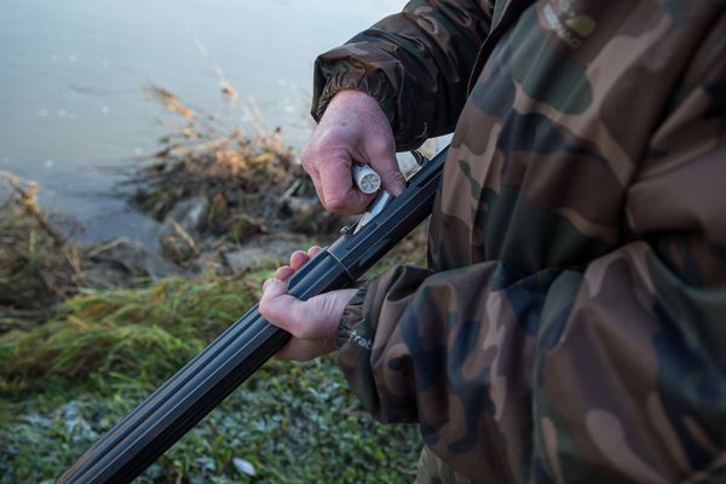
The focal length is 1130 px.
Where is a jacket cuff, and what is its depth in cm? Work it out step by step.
Location: (355, 84)
Endpoints: (316, 85), (392, 94)
Size in the image = √((392 - 316)² + (94 - 85)²) = 77 px
Real size ≈ 8.5 cm
Distance from the camera = focal length · real size / size in the image = 1130 · 8.5 / 77 = 124.7 cm
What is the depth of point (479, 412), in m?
0.928
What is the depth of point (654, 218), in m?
0.858
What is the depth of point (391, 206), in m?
1.159
